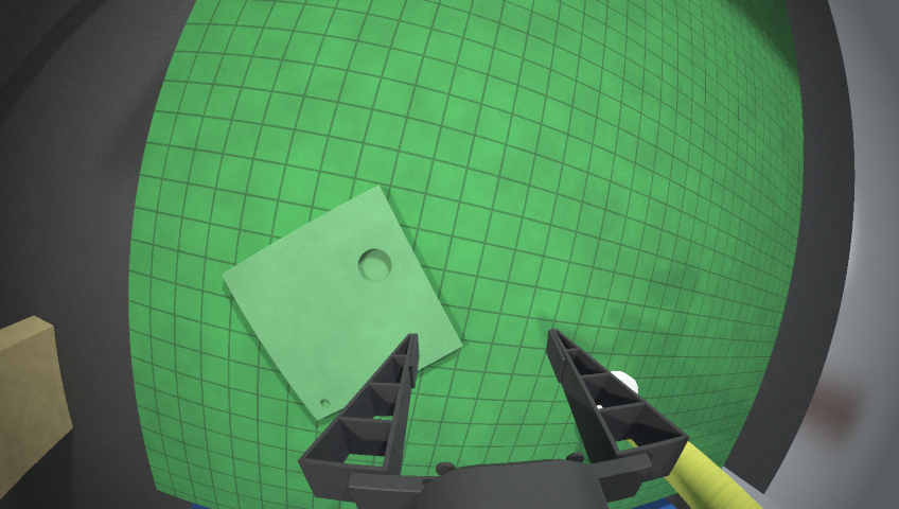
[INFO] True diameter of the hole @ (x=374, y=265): 0.032 metres
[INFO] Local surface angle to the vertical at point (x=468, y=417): 90°
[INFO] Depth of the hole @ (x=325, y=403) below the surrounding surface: 0.004 metres
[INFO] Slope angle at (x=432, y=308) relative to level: 0°
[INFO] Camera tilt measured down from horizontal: 75°
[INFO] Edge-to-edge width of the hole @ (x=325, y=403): 0.011 metres
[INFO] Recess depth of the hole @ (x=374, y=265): 0.007 metres
